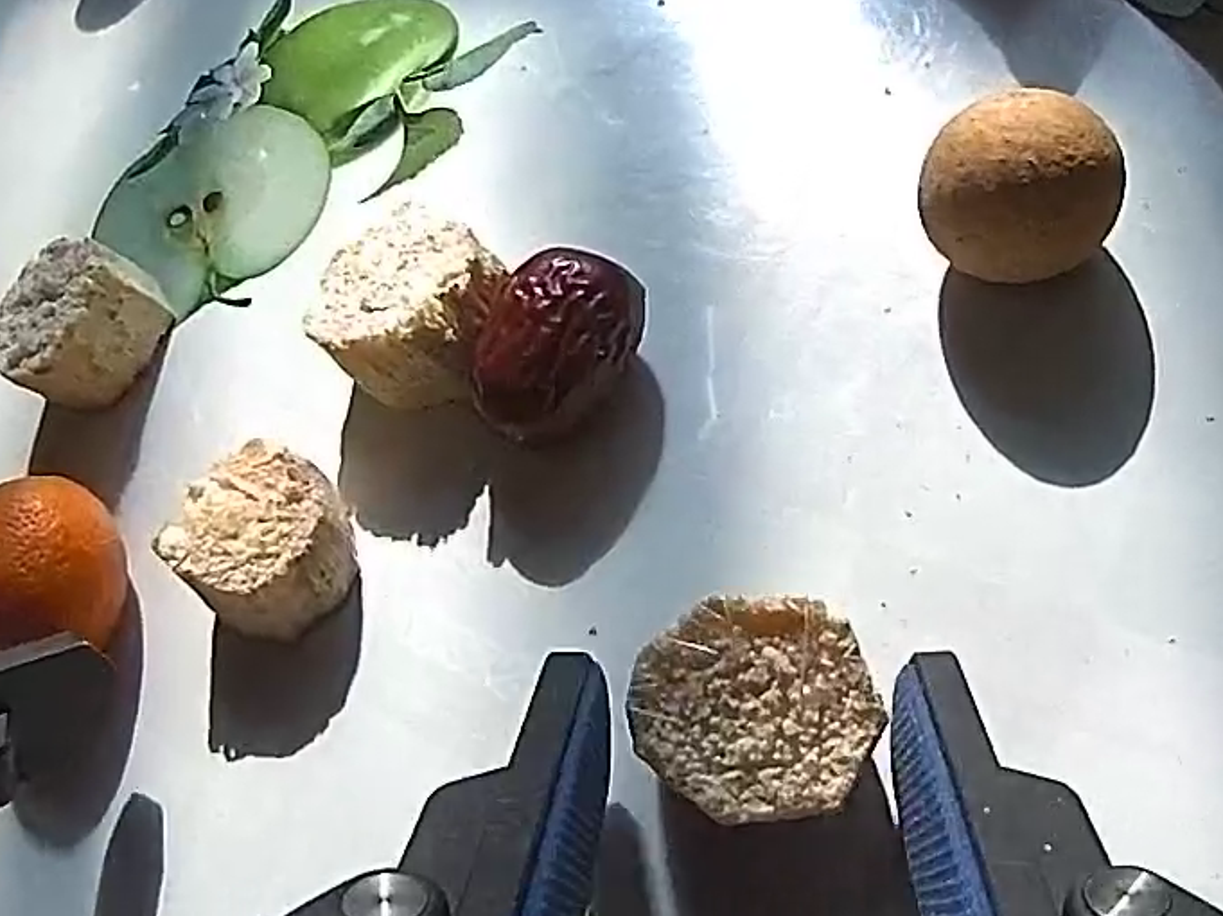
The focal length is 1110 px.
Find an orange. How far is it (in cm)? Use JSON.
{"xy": [36, 564], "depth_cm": 13.8}
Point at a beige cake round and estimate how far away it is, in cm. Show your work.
Location: (755, 710)
Edge pixels: (629, 711), (884, 711)
Size in the image = 884 - 629 = 255 px
Physical size ≈ 2.7 cm
Depth = focal length · physical size / size in the image = 1110 · 2.7 / 255 = 11.8 cm
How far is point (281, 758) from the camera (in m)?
0.141
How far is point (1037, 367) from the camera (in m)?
0.148
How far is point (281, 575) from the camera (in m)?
0.138
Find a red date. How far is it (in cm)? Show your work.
Location: (555, 338)
Edge pixels: (505, 433), (606, 257)
Size in the image = √((606 - 505)² + (433 - 257)²) = 203 px
Physical size ≈ 2.7 cm
Depth = focal length · physical size / size in the image = 1110 · 2.7 / 203 = 14.8 cm
